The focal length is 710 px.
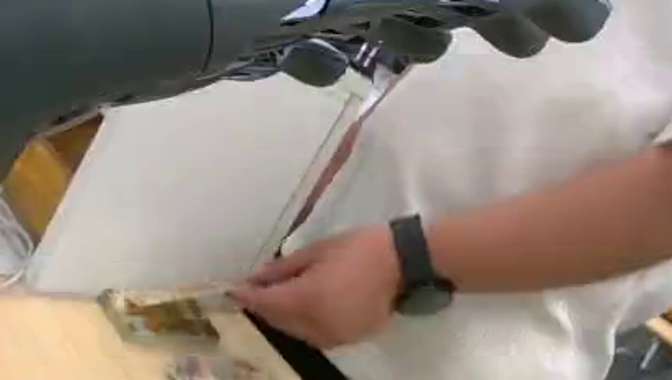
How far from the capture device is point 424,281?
0.49 metres

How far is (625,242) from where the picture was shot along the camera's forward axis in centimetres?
46.4

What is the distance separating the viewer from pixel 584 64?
53.2cm

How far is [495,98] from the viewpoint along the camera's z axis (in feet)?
1.83

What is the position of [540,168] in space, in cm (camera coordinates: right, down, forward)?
(16.0, -1.6, 53.8)

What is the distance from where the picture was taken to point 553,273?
47.8 cm

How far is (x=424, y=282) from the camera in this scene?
0.49 meters

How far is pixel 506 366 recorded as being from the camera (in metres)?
0.56

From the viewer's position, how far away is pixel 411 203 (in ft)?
1.93

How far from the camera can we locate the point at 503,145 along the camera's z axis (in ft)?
1.81

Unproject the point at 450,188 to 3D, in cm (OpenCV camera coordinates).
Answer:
(9.5, -0.1, 57.3)
